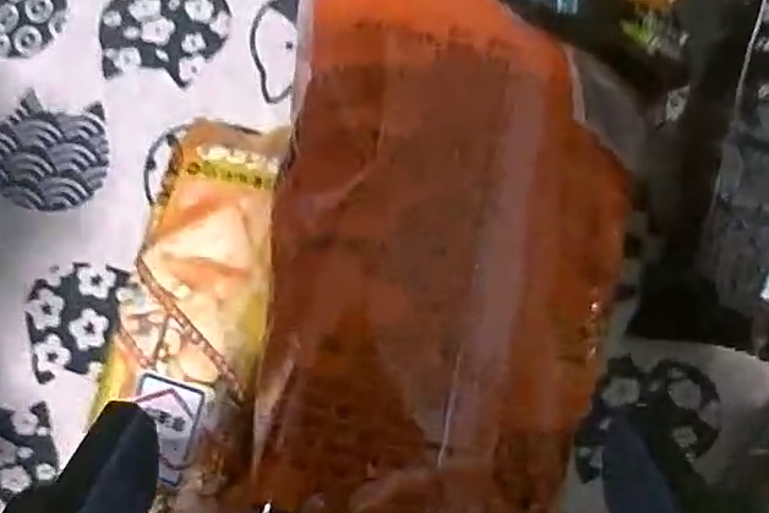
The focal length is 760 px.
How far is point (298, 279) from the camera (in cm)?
12.1
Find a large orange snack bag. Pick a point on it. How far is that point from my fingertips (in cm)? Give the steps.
Where the fingertips would meet: pixel (386, 435), depth ≈ 12.9 cm
Large orange snack bag: pixel (448, 194), depth ≈ 12.2 cm
Forward = object depth - fingertip depth = 12.2 - 12.9 = -0.7 cm
Right of the fingertips ≈ 1.0 cm
Down from the fingertips ≈ -4.2 cm
Straight-line distance = √(forward² + right² + down²) = √((-0.7)² + 1.0² + (-4.2)²) = 4.4 cm
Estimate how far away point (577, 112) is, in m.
0.14
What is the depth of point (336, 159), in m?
0.12
